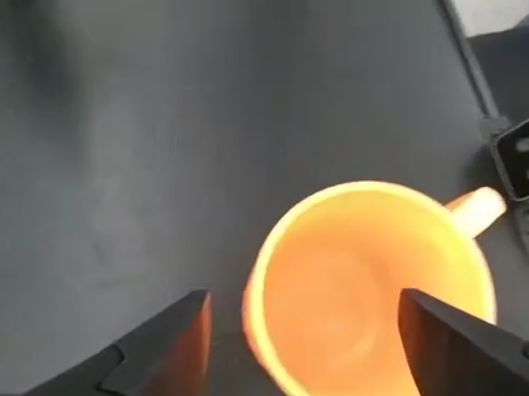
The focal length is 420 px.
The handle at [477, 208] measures 1.5 cm across.
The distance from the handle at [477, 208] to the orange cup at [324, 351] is 9.7 cm.
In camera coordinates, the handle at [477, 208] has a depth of 15.6 cm.
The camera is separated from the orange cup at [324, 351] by 20.5 cm.
